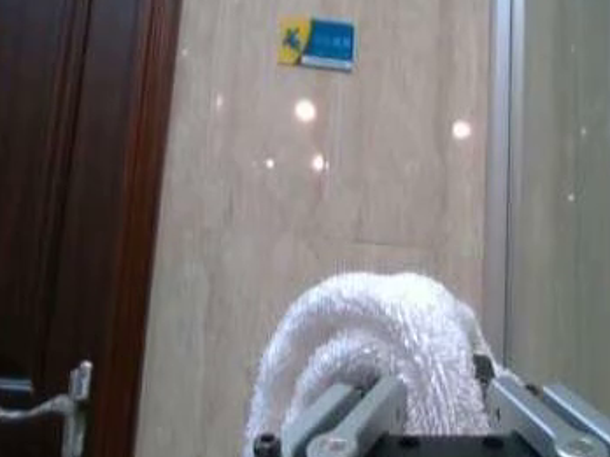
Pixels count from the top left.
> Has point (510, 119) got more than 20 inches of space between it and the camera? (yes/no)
yes
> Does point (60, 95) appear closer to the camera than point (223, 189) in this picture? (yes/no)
no
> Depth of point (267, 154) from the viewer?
roughly 35.8 inches
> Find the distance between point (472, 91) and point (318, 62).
roughly 10.0 inches
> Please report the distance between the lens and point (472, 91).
roughly 35.5 inches
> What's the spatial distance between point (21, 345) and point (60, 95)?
roughly 12.3 inches
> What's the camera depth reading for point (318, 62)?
roughly 36.3 inches
